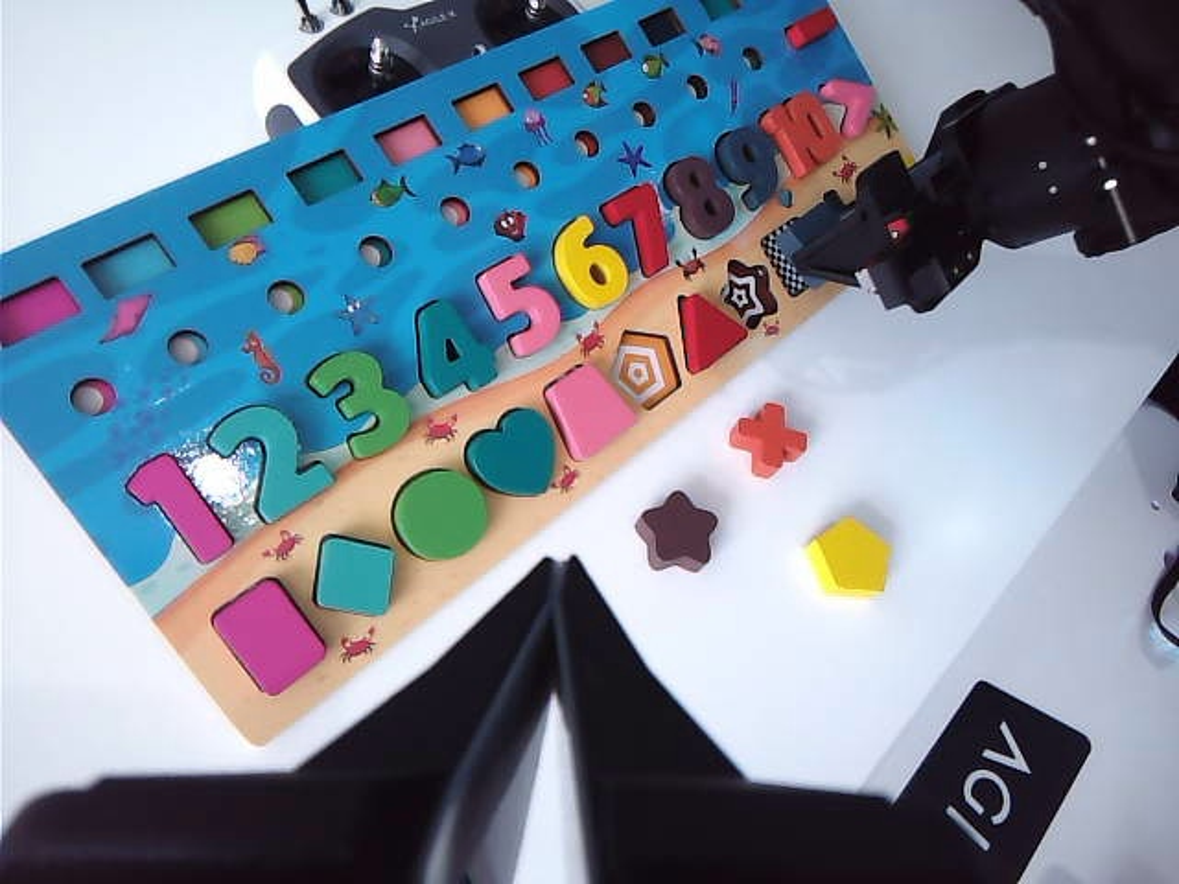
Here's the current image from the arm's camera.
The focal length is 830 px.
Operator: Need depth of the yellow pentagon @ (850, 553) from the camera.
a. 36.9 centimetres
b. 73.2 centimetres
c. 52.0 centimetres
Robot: a. 36.9 centimetres
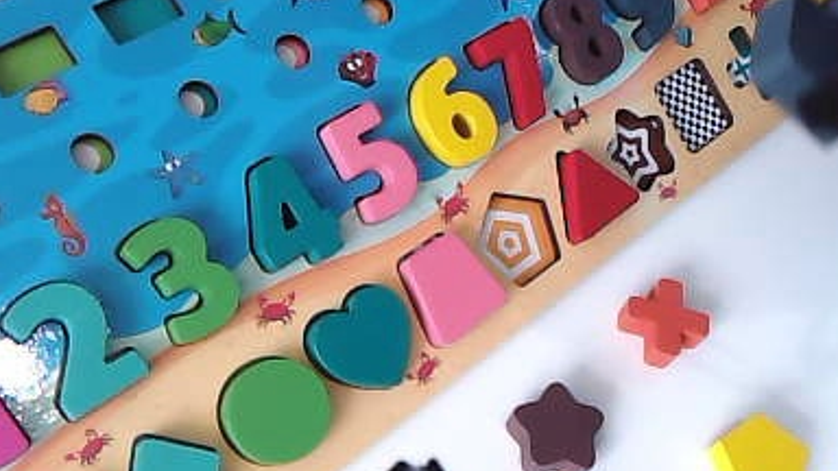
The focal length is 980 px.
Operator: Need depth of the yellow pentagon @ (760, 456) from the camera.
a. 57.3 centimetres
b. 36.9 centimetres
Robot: b. 36.9 centimetres
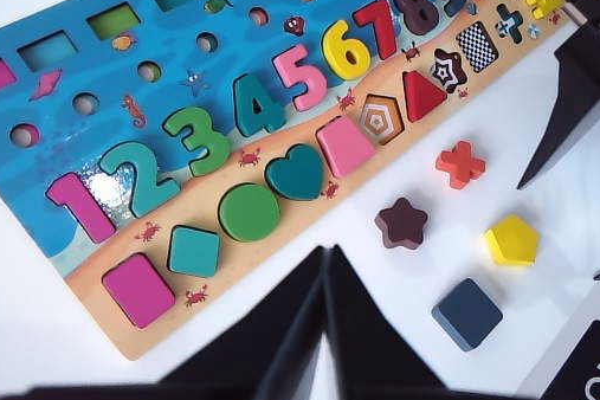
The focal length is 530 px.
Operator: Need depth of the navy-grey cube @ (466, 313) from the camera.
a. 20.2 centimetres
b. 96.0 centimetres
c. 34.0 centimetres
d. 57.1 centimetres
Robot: c. 34.0 centimetres
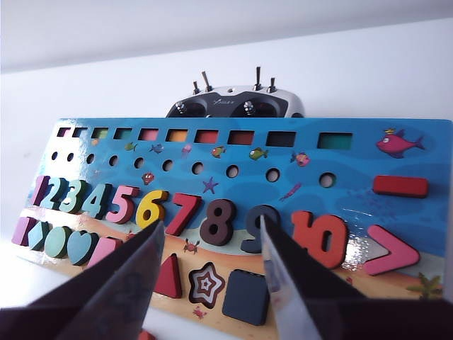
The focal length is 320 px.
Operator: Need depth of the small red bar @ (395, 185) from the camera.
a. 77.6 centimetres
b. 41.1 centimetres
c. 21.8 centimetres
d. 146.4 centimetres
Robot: c. 21.8 centimetres
